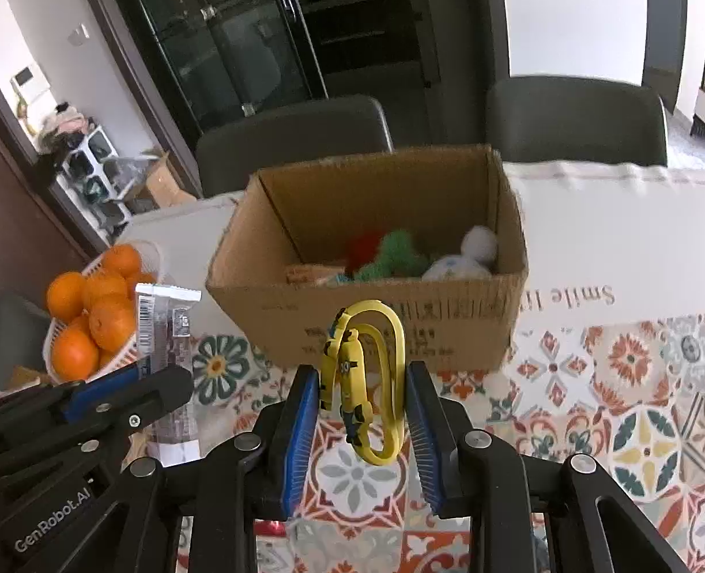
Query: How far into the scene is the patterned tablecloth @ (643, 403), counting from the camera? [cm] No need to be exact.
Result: 24
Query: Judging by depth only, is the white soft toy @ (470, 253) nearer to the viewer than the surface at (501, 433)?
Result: no
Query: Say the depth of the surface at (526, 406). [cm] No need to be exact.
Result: 28
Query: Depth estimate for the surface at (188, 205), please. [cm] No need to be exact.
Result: 65
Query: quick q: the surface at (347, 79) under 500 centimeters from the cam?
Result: yes
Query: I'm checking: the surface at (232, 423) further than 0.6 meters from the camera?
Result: no
